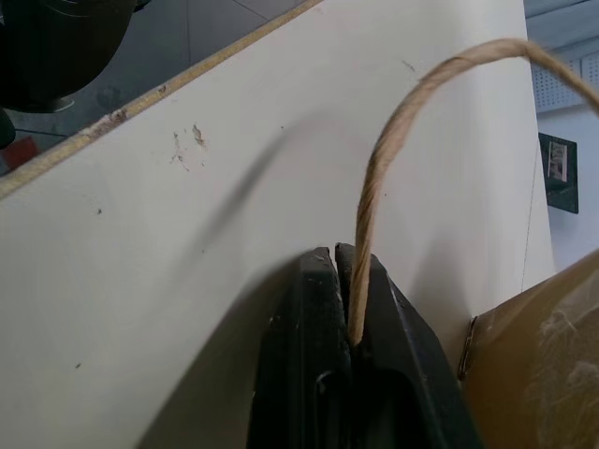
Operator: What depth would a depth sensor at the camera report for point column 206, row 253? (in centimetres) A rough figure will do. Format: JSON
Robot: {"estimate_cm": 8}
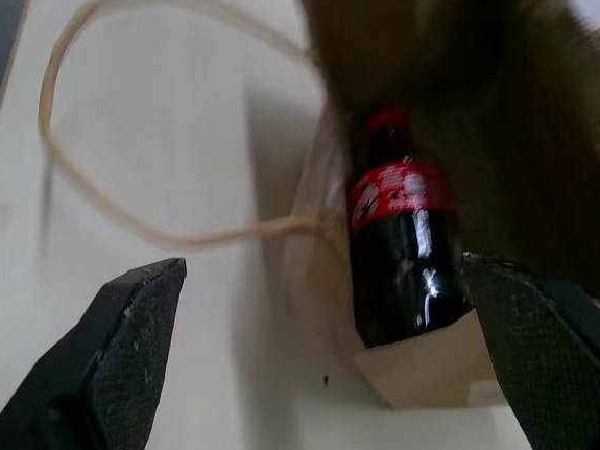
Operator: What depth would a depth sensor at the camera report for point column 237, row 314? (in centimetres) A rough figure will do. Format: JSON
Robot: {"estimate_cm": 21}
